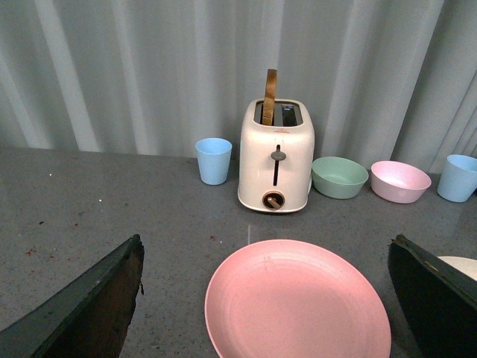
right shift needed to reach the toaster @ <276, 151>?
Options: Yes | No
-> Yes
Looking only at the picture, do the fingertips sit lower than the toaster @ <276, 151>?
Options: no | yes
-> yes
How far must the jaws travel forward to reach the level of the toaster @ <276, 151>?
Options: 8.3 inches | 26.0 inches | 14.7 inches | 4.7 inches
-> 14.7 inches
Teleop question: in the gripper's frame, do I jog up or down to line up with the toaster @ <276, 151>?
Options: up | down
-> down
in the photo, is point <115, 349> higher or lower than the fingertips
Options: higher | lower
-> lower
